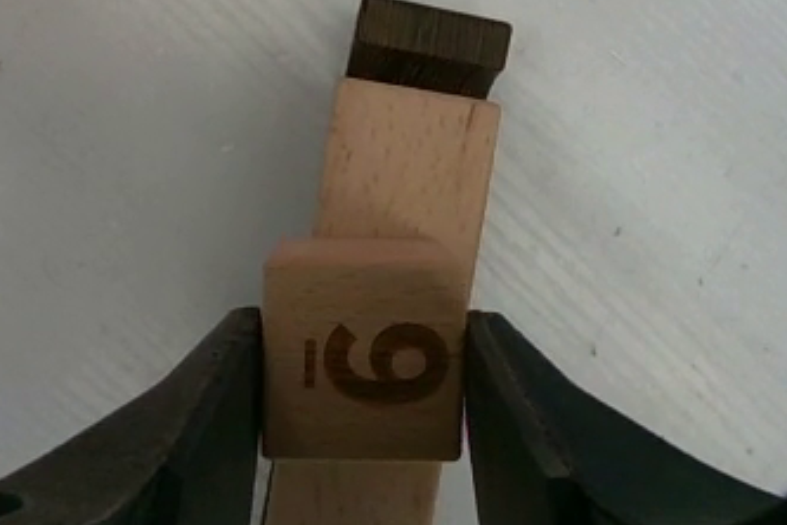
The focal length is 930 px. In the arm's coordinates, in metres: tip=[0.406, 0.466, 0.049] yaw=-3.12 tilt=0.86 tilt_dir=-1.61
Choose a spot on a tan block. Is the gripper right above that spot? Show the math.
Tan block: pixel (365, 315)
Where the gripper would land: (371, 306)
Error right in the picture ≈ -0.002 m
Error up in the picture ≈ 0.001 m
Picture right, in the arm's axes = (cos(yaw), sin(yaw)) = (cos(-3.12), sin(-3.12)) = (-1.000, -0.022)
Picture up, in the arm's axes = (-sin(yaw), cos(yaw)) = (0.022, -1.000)
Move = error right × picture right + error up × picture up = -0.002 × (-1.000, -0.022) + 0.001 × (0.022, -1.000) = (0.002, -0.001) m
Target = tip + move = (0.406, 0.466) + (0.002, -0.001) = (0.408, 0.465) m
Distance to move = √(0.002² + (-0.001)²) = 0.002 m
Lined up (within 0.02 m)? 0.002 < 0.02, so yes
